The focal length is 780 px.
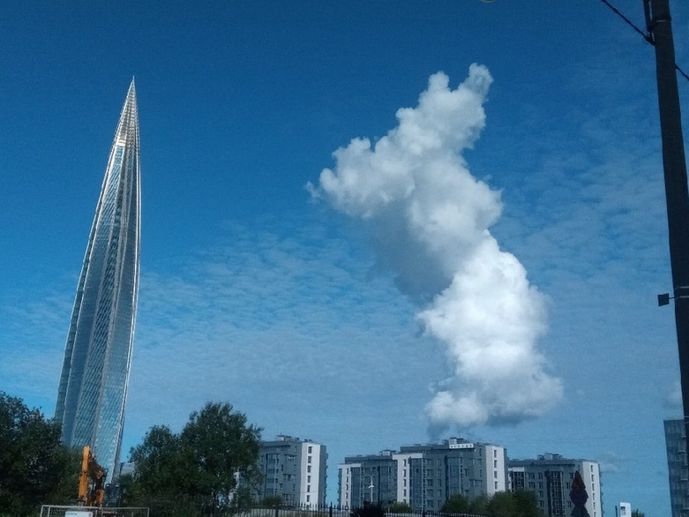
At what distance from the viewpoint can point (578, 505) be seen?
64.5 ft

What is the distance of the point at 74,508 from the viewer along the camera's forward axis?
1200 inches

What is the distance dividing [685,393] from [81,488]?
130 ft

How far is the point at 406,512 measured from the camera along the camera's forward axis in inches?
1364

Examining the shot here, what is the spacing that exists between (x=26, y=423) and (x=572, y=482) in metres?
47.6

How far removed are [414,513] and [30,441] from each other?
35.2 metres

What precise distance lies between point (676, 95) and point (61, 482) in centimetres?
6017

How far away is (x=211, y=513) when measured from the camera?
35.2 m

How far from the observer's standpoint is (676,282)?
23.5ft

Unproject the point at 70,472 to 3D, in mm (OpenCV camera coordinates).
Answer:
(-22577, 17564, 63942)

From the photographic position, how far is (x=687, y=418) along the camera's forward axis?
6.83m

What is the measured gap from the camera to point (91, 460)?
42.1 meters

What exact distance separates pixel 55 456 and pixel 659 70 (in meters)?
59.4

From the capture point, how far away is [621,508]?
43027mm

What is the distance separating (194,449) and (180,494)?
7.20 m

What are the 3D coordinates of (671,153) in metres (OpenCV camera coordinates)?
(3.06, -0.99, 7.51)

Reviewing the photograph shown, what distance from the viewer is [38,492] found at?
189 ft

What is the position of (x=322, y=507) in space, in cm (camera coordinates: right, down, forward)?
(-101, 1098, 3495)
